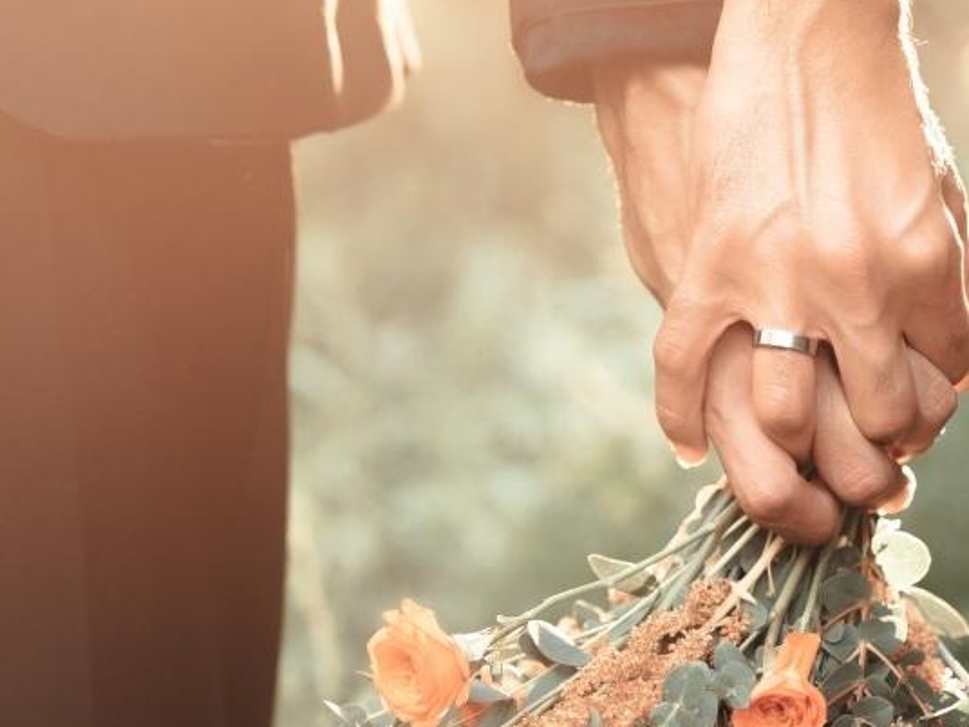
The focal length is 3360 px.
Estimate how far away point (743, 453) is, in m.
1.103
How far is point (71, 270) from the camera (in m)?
1.128
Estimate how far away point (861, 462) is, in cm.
110.6
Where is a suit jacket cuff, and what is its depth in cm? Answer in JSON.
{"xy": [613, 42], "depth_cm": 119.0}
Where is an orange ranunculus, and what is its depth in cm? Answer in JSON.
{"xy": [416, 666], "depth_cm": 107.3}
